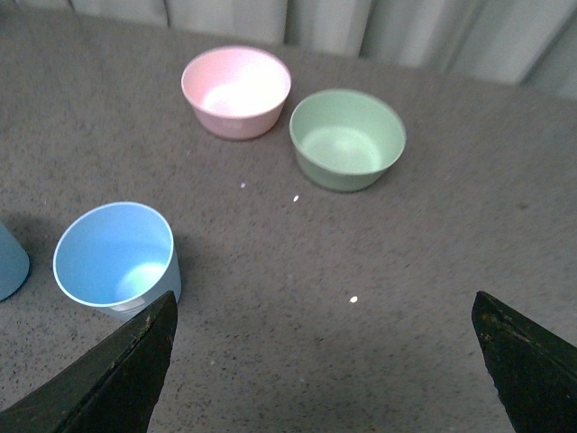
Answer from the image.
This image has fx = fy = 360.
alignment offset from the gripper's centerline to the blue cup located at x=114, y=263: 0.153 m left, 0.110 m down
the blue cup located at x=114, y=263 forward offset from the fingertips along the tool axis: 0.163 m
